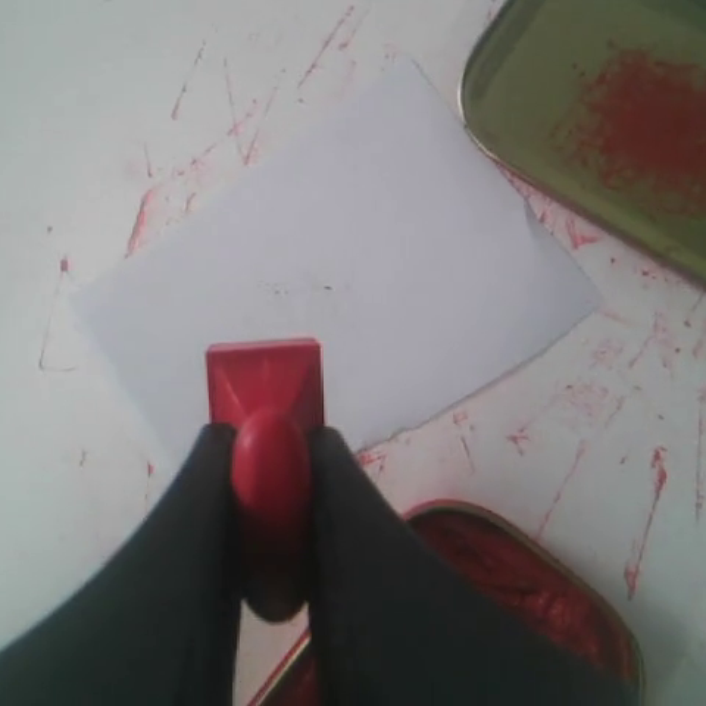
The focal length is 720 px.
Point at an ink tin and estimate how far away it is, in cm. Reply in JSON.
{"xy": [530, 572], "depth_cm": 21.8}
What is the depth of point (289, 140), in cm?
25.8
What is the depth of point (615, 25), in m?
0.244
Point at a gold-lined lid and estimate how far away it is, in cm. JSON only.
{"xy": [617, 133], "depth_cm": 23.9}
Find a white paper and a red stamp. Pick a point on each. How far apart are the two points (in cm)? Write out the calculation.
White paper: at (384, 249), depth ≈ 24.7 cm
Red stamp: at (265, 390), depth ≈ 11.5 cm
Gap across the image ≈ 5.4 cm
Depth gap = 24.7 − 11.5 = 13.2 cm
Straight-line distance = √(gap across the image² + depth gap²) = √(5.4² + 13.2²) = 14.3 cm
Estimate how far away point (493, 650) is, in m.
0.065
